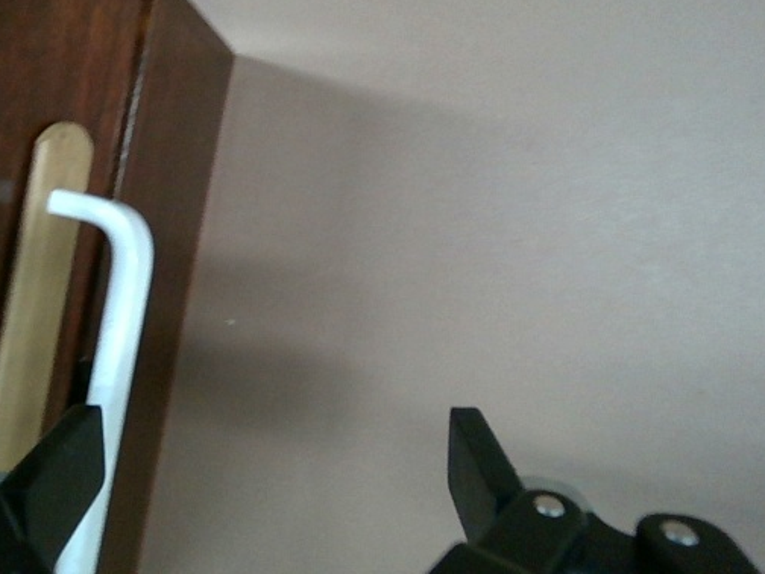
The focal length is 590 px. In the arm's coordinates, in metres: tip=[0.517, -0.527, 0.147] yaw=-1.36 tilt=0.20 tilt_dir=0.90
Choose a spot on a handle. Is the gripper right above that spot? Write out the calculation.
Handle: at (119, 301)
Going straight down, the gripper lands at: (332, 350)
Offset right in the image ≈ -0.047 m
Offset up in the image ≈ 0.039 m
Image right, in the arm's axes = (cos(yaw), sin(yaw)) = (cos(-1.36), sin(-1.36)) = (0.209, -0.978)
Image up, in the arm's axes = (-sin(yaw), cos(yaw)) = (0.978, 0.209)
Move = offset right * image right + offset up * image up = -0.047 * (0.209, -0.978) + 0.039 * (0.978, 0.209) = (0.028, 0.054) m
Target = tip + move = (0.517, -0.527) + (0.028, 0.054) = (0.545, -0.473) m
Distance to move = sqrt(0.028^2 + 0.054^2) = 0.061 m
Lined up (within 0.02 m)? 0.061 >= 0.02, so no
